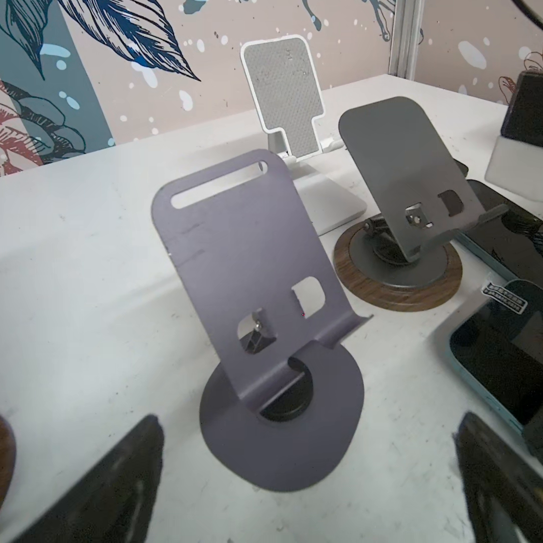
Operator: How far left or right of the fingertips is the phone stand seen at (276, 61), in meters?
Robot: It's 0.025 m to the left.
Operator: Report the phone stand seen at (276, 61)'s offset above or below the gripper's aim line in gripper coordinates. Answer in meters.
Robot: Shift 0.082 m up.
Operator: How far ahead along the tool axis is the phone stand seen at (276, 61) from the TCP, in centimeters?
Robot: 25.1 cm.
